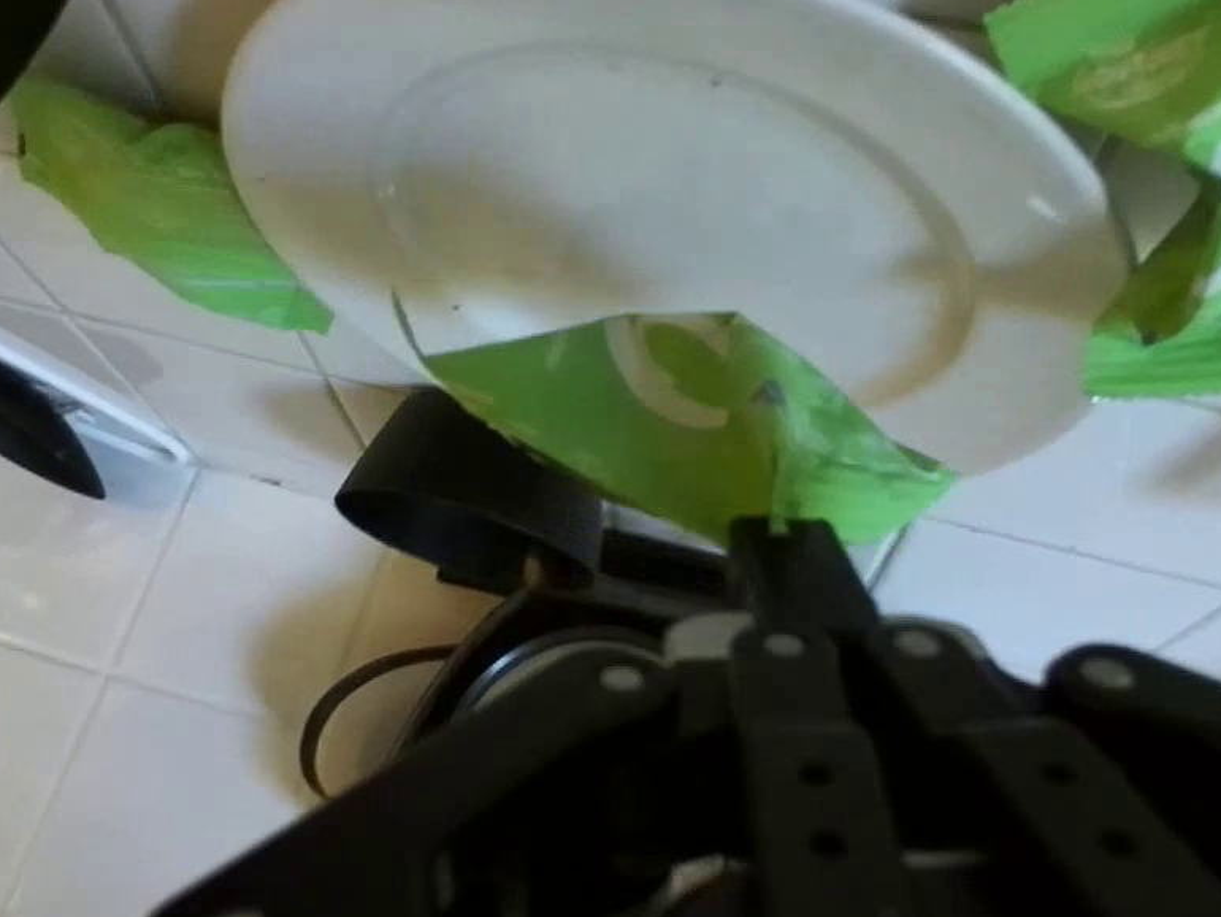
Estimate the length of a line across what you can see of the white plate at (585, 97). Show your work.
Real size ~ 19.8 cm
Edge pixels: (221, 95), (1127, 268)
Apparent size = sqrt((1127 - 221)**2 + (268 - 95)**2) = 922 px
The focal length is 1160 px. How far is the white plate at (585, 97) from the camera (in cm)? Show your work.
Distance = focal length * real size / apparent size = 1160 * 19.8 / 922 = 24.9 cm
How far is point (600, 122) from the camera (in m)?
0.254
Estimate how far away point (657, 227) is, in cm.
28.2
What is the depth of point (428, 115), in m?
0.265
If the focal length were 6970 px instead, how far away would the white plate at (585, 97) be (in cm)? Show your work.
Distance = focal length * real size / apparent size = 6970 * 19.8 / 922 = 149.7 cm
